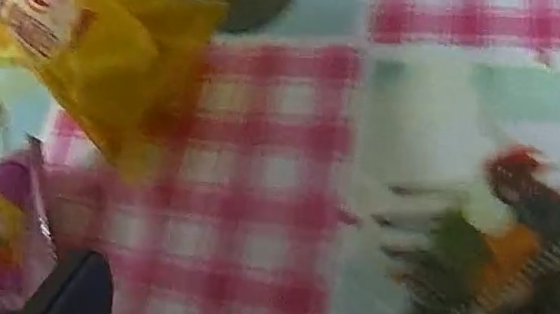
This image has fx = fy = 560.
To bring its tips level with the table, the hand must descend 3.5 cm.
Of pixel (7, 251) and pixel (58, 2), pixel (7, 251) is lower.
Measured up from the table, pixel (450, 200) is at 0.0 cm.
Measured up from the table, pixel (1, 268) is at 2.9 cm.
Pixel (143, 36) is 3.5 cm above the table.
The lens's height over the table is 16.4 cm.
